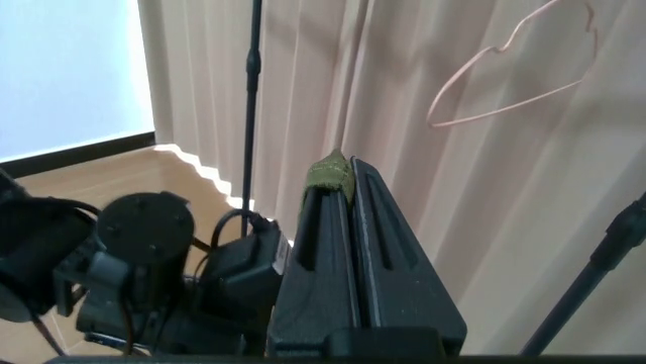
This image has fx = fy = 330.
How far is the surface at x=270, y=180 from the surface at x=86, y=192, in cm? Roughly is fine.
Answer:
92
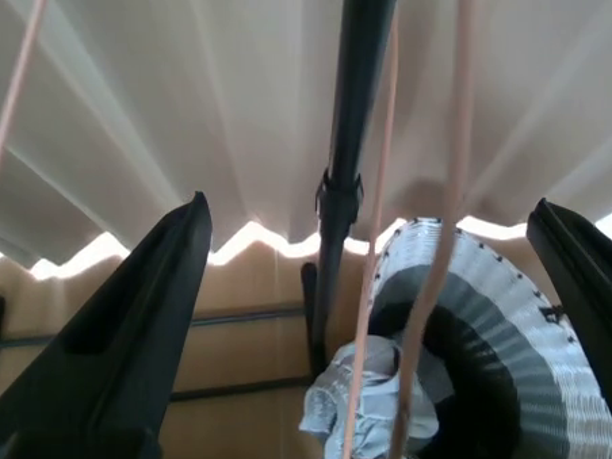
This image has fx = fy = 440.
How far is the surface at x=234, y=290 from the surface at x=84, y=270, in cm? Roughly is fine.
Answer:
35
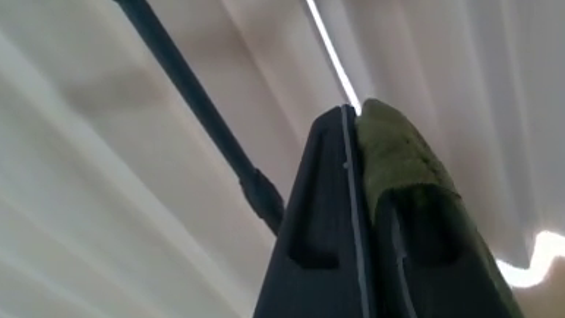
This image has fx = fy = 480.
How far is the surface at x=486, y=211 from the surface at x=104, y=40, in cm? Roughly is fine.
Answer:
81
